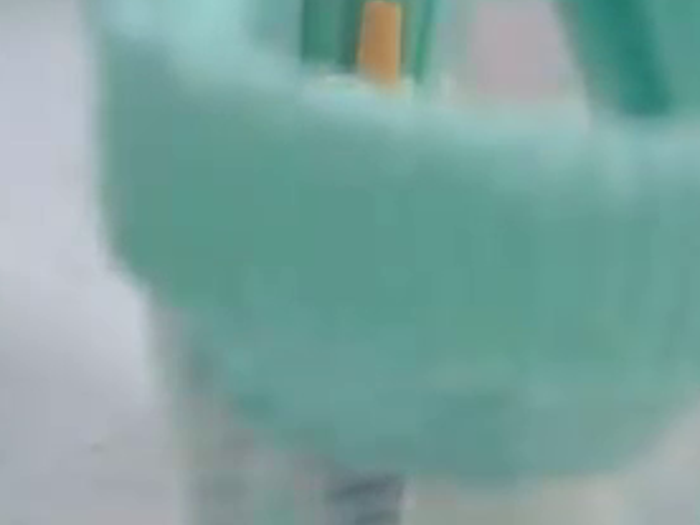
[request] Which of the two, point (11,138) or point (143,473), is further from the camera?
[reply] Point (11,138).
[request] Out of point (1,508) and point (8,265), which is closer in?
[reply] Point (1,508).
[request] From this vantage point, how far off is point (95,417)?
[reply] 11.2 in.
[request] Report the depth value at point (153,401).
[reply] 11.4 in.
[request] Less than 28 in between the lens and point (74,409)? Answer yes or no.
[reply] Yes.
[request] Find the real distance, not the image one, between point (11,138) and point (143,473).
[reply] 5.2 in.
